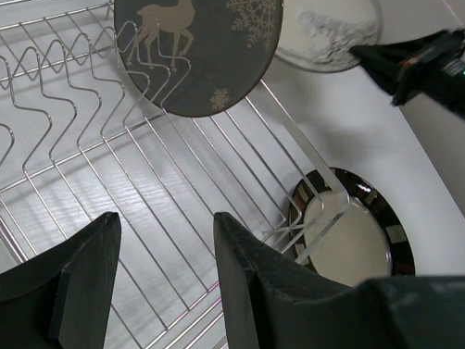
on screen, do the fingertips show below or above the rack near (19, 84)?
The fingertips appear below the rack near (19, 84) in the photo.
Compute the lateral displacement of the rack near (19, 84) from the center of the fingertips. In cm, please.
Close to 17.2 centimetres to the left.
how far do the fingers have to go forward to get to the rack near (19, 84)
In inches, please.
Estimated 10.0 inches.
